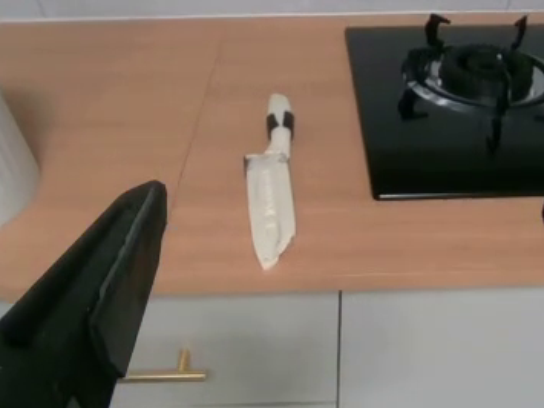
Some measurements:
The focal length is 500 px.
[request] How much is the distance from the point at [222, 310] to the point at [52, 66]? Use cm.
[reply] Around 48.0 centimeters.
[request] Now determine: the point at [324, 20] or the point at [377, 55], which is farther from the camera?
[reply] The point at [324, 20].
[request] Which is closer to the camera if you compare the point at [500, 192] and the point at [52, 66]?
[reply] The point at [500, 192].
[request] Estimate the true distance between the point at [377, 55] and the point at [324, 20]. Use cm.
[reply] Around 16.4 centimeters.
